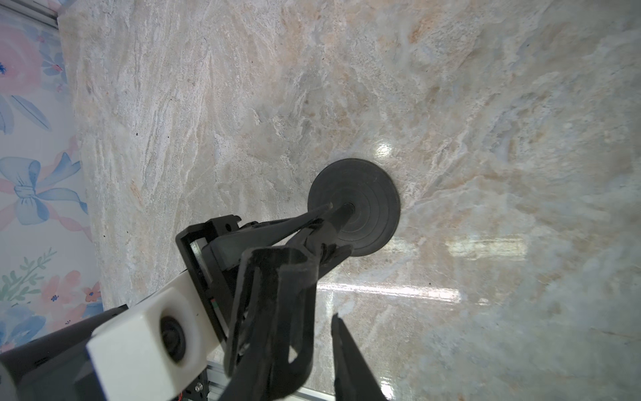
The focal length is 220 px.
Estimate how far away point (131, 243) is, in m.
0.484
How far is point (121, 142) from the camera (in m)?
0.468
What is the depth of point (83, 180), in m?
0.541
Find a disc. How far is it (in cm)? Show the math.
Position in the image: (352, 181)
Opposite edges: (326, 167), (388, 240)
Apparent size = sqrt((388 - 326)**2 + (240 - 167)**2) = 96 px
True size ~ 11.5 cm
Depth = focal length * true size / apparent size = 220 * 11.5 / 96 = 26.4 cm
